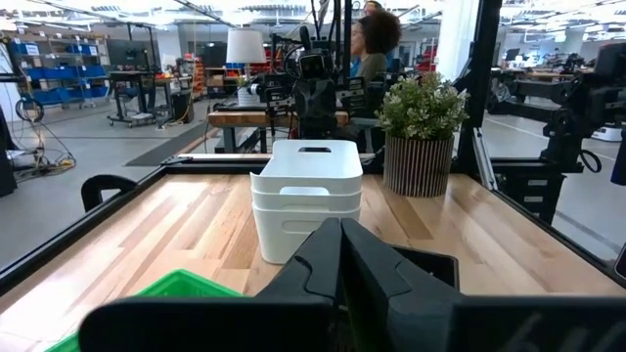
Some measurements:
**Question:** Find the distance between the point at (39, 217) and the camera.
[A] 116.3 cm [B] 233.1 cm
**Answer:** B

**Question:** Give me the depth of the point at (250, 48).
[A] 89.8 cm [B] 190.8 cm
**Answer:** B

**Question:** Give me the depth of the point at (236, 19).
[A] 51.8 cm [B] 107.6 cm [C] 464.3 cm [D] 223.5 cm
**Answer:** C

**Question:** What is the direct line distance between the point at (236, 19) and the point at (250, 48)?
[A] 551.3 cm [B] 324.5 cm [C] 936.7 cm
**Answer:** B

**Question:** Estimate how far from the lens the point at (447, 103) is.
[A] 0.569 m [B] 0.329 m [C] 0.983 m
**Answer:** A

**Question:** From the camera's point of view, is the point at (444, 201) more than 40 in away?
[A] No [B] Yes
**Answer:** A

